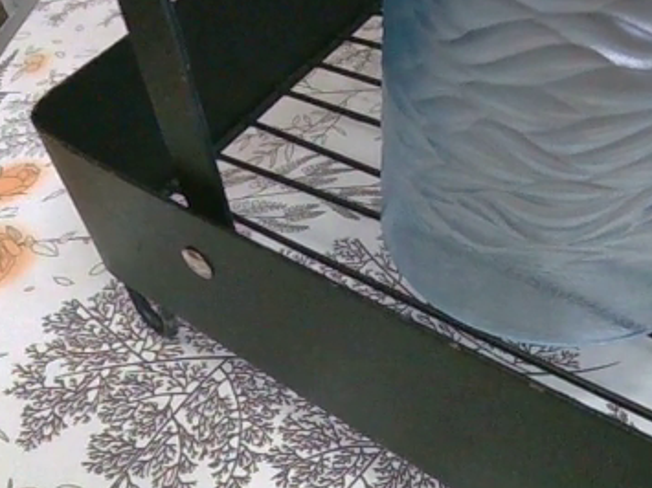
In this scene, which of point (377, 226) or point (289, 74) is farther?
point (289, 74)

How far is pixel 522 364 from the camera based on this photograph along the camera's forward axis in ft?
0.611

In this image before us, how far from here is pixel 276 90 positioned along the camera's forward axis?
0.818 ft

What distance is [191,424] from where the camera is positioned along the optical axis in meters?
0.185

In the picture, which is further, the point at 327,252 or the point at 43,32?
the point at 43,32

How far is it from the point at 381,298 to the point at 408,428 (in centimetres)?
6.7

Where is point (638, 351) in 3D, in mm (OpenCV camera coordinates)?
(79, 27, 185)

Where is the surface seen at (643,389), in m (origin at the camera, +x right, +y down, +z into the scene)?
(0.077, 0.036, 0.178)

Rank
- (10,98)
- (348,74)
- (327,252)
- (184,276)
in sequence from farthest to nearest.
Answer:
(10,98), (348,74), (327,252), (184,276)

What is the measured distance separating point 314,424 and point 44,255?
11.3 centimetres

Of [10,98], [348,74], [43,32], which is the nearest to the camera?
[348,74]

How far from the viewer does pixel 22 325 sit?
0.214 metres

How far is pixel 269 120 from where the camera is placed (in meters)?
0.266

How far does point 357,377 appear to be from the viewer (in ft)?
0.460

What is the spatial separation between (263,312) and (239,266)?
0.51 inches

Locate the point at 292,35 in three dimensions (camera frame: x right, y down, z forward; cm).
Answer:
(-1.1, -7.1, 24.5)

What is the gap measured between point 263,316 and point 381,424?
33 millimetres

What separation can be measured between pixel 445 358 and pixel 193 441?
0.091m

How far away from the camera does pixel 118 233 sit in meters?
0.168

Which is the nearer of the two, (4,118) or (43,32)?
(4,118)

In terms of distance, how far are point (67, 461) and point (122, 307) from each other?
50 millimetres

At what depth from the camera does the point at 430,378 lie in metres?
0.123

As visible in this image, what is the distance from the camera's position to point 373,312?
0.392 ft
